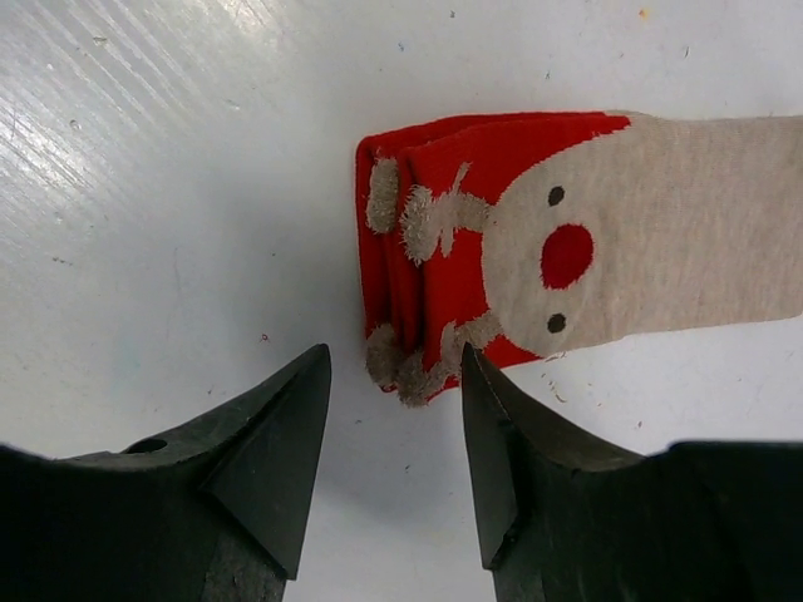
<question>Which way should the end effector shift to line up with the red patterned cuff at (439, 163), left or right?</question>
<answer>Right, that's it.</answer>
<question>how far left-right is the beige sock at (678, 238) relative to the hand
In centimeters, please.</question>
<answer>Probably 10.4 centimeters to the right.</answer>
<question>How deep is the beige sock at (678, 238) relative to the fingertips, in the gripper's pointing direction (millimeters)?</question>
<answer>The beige sock at (678, 238): 53 millimeters.</answer>
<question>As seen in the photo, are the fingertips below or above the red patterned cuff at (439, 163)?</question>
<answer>The fingertips appear below the red patterned cuff at (439, 163) in the photo.</answer>
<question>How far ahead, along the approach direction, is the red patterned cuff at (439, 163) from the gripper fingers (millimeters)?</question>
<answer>It's 24 millimeters.</answer>
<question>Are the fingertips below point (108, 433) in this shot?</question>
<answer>No.</answer>
